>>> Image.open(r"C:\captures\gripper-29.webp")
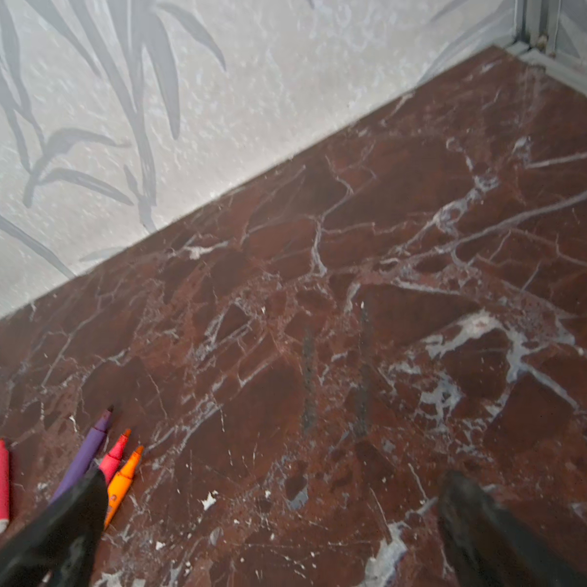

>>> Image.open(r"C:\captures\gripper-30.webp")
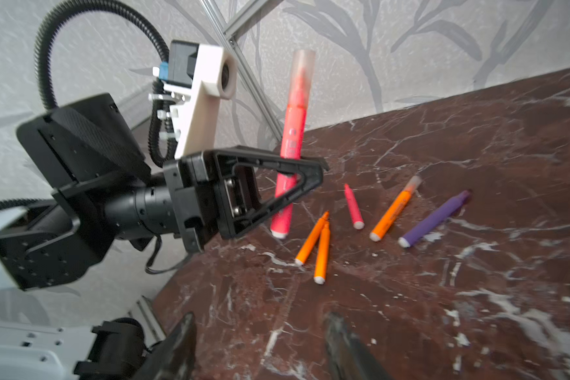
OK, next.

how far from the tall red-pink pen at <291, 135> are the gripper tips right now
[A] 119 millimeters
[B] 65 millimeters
[A]
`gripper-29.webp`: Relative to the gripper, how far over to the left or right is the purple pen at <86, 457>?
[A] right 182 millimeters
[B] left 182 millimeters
[B]
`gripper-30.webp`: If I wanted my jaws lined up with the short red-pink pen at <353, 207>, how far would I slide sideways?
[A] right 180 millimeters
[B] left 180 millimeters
[A]
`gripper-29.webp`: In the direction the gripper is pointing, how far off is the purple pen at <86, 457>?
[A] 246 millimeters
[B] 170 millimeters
[B]
